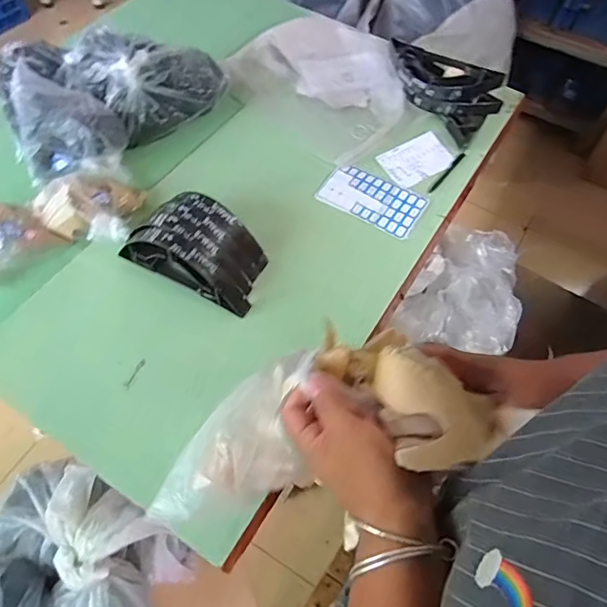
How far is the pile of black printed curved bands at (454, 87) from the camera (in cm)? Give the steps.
Opposite edges: (390, 41), (505, 78)
Real span across the line of sight ≈ 27.1 cm
Apparent span = sqrt((505 - 390)^2 + (78 - 41)^2) = 121 px
Focal length ≈ 480 px
Depth = focal length * real span / apparent span = 480 * 27.1 / 121 = 107.5 cm
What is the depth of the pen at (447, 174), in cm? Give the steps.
Opposite edges: (463, 152), (428, 193)
Real span across the line of sight ≈ 11.6 cm
Apparent span = sqrt((463 - 428)^2 + (193 - 152)^2) = 54 px
Depth = focal length * real span / apparent span = 480 * 11.6 / 54 = 103.1 cm
